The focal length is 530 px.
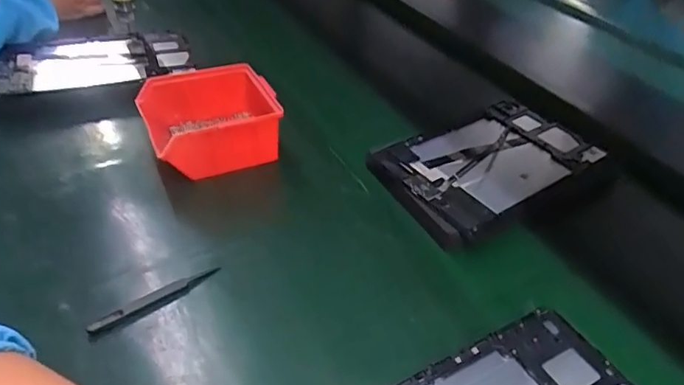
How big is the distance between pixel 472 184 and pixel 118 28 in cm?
54.0

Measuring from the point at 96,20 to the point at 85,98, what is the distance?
24.6cm

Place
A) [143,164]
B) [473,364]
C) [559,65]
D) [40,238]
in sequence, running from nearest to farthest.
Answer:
[473,364], [40,238], [143,164], [559,65]

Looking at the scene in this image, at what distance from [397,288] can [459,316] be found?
6.6 centimetres

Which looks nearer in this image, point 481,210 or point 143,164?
point 481,210

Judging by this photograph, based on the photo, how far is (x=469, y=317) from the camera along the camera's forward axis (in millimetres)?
507

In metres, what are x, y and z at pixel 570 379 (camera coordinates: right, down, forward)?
(0.160, 0.131, 0.370)

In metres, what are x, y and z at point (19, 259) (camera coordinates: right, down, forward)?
(-0.291, 0.061, 0.473)

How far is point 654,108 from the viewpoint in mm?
1243

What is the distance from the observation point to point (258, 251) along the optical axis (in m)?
0.53

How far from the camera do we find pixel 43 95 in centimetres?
62.0

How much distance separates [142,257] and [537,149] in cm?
43.6

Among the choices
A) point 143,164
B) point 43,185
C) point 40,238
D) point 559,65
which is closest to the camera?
point 40,238

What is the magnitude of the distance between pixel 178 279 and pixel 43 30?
0.46 meters

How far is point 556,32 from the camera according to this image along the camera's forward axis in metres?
1.40

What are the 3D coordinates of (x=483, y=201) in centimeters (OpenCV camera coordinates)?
(14.0, 0.9, 52.1)

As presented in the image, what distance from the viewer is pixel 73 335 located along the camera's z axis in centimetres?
39.4

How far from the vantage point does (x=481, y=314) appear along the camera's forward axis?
0.51m

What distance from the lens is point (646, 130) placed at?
1.29 meters

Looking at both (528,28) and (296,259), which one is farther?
(528,28)

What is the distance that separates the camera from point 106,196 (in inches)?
20.94

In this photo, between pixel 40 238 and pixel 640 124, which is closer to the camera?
pixel 40 238

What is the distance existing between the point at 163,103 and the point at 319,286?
268mm
